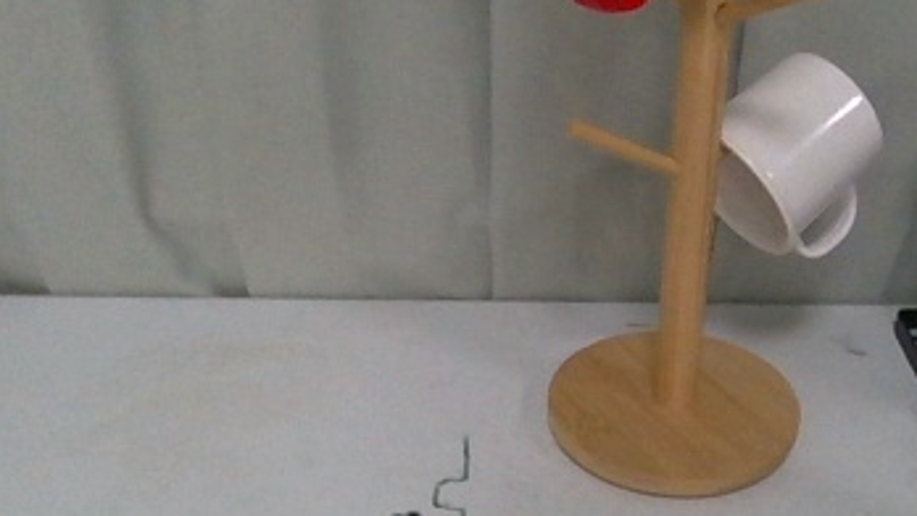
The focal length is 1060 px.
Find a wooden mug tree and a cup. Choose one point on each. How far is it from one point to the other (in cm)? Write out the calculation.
Wooden mug tree: at (667, 412), depth ≈ 51.9 cm
Cup: at (802, 130), depth ≈ 45.9 cm
Offset in the image plane ≈ 13.9 cm
Depth offset = 51.9 − 45.9 = 6.0 cm
Total distance = √(offset in the image plane² + depth offset²) = √(13.9² + 6.0²) = 15.1 cm
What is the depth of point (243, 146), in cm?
54.5
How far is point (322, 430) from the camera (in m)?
0.525
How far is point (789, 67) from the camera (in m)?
0.478
